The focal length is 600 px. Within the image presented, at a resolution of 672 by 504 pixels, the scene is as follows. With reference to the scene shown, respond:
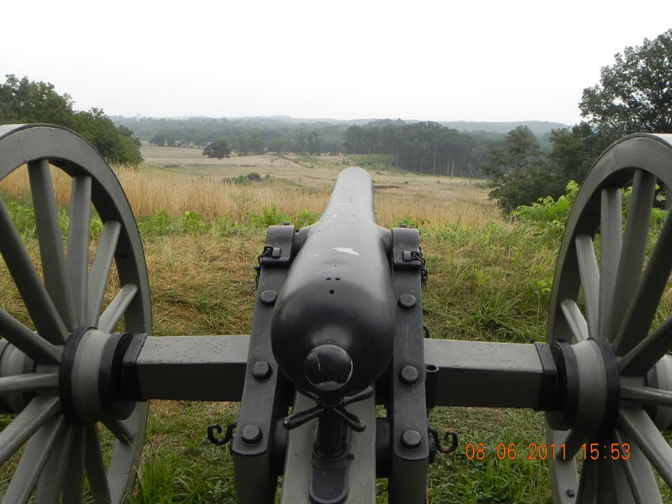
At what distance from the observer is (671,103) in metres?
24.6

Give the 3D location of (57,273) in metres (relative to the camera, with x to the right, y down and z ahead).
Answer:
(-0.97, 0.07, 2.10)

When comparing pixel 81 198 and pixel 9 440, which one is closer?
pixel 9 440

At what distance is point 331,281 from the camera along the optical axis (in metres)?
1.33

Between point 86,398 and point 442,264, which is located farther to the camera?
point 442,264

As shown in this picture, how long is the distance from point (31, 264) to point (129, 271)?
2.59 feet

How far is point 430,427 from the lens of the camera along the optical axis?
5.64ft

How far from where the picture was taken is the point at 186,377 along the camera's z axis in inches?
80.7

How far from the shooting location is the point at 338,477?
150 cm

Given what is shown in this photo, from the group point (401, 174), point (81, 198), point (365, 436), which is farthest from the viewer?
point (401, 174)

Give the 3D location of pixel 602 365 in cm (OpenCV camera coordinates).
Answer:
(86, 36, 193)

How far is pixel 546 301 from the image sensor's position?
4.27m

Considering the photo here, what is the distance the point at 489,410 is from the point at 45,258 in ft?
8.11

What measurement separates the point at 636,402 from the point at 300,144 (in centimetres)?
5994

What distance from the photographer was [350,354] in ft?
4.19

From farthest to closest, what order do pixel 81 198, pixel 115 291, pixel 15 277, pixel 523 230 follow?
pixel 523 230
pixel 115 291
pixel 81 198
pixel 15 277

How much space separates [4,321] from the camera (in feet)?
5.83

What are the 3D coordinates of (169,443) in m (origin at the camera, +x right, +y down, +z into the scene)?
(-0.84, 0.97, 3.04)

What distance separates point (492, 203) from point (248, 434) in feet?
115

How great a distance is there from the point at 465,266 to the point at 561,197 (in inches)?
73.0

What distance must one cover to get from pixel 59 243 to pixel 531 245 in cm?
424

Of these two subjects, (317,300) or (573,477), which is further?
(573,477)

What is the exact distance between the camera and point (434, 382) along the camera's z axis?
1882 mm
